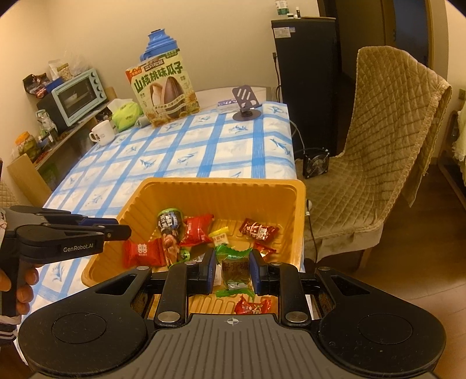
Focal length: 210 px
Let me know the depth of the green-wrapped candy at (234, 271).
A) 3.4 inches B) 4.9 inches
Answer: B
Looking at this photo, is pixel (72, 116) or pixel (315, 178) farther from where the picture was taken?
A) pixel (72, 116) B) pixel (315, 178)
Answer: A
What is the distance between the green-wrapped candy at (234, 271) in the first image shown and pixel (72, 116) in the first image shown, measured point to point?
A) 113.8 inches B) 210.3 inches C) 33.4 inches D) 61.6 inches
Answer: D
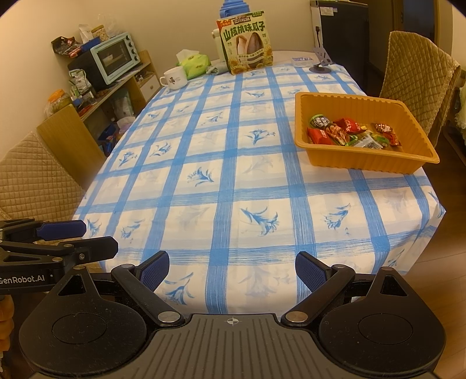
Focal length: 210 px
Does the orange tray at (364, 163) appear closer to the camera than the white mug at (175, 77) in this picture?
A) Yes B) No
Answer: A
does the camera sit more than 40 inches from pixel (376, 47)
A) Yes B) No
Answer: A
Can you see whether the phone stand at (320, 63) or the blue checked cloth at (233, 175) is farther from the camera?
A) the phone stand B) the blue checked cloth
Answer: A
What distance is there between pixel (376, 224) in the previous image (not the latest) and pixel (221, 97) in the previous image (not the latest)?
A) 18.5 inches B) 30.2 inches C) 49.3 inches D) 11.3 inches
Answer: B
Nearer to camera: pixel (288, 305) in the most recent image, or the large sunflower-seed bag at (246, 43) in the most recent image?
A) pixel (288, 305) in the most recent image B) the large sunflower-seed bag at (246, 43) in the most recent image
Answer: A
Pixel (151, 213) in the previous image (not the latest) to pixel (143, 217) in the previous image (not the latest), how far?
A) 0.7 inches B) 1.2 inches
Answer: A
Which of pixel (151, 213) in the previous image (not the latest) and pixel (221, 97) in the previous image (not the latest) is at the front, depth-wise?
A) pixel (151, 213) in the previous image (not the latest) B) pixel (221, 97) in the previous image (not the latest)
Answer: A
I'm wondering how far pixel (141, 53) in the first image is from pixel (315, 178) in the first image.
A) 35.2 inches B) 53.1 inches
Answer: B
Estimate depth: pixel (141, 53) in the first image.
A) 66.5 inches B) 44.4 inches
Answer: B
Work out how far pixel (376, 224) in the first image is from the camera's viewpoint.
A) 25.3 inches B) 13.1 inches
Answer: A
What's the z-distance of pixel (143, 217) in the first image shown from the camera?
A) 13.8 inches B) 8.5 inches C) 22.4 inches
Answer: A
